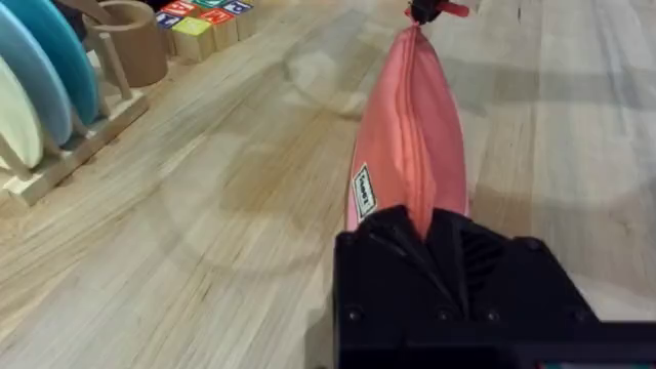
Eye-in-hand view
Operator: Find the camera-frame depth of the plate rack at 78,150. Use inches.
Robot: 11.1 in
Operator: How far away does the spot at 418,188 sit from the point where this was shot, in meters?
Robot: 0.182 m
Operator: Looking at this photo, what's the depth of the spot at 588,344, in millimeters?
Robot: 95 mm
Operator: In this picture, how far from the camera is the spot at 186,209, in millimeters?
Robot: 272 mm
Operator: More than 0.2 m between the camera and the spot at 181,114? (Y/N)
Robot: Y
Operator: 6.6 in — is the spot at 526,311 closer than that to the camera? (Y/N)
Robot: Y
